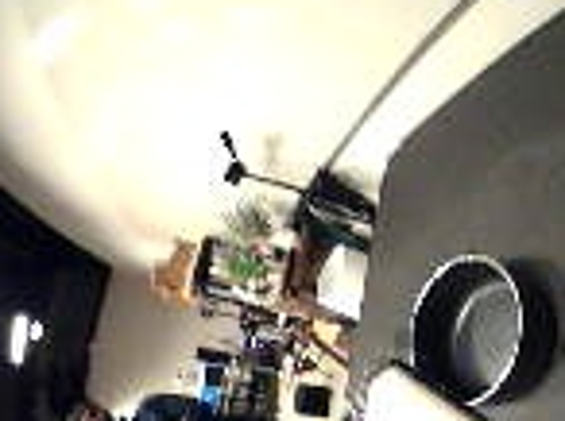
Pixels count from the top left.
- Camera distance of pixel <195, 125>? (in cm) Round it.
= 123
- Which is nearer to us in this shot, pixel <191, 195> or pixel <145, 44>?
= pixel <145, 44>
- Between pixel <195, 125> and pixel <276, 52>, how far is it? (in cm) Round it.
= 53
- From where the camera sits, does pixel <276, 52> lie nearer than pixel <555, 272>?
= Nope
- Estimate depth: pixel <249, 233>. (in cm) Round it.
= 156
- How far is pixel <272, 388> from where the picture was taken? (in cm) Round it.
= 489
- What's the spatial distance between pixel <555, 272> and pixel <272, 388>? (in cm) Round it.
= 562
